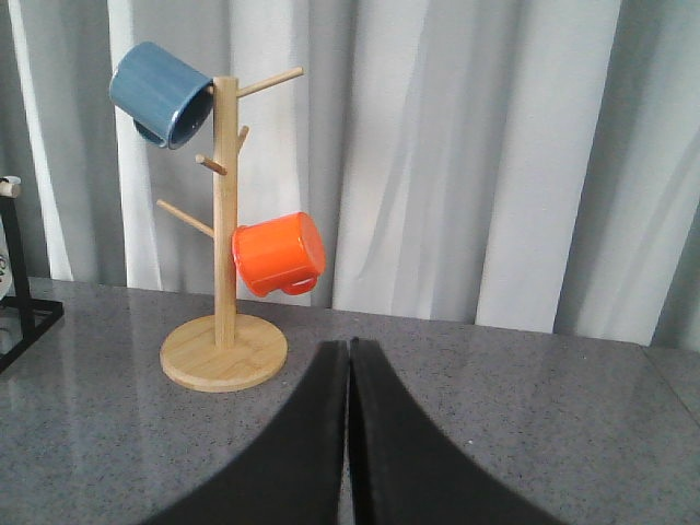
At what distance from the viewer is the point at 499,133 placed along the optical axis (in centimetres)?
60.3

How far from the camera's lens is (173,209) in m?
0.528

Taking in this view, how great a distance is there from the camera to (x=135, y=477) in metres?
0.428

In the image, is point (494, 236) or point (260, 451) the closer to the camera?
point (260, 451)

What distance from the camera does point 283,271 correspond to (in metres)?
0.506

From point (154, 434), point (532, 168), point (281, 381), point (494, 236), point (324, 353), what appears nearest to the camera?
point (324, 353)

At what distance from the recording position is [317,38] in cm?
57.2

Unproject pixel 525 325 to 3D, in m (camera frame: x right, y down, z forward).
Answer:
(0.225, 0.095, 0.680)

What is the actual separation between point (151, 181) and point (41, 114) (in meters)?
0.136

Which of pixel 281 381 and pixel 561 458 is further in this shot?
pixel 281 381

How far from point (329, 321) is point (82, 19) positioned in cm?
44.2

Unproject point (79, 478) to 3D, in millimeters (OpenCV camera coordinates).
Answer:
(-208, 178, 423)

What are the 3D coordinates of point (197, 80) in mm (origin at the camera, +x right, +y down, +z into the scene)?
(-127, -145, 463)

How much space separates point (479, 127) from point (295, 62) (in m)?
0.214

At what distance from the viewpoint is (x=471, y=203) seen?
2.112 ft

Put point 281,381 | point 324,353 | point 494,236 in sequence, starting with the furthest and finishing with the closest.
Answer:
point 494,236
point 281,381
point 324,353

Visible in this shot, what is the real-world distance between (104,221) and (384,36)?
0.424m

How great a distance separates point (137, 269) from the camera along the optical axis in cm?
69.9

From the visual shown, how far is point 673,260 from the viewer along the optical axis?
0.630 metres

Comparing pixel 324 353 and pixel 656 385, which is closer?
pixel 324 353

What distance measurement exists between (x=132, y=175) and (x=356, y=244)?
27.4cm

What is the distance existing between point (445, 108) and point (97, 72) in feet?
1.303

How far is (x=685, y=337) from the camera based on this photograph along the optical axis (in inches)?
27.12
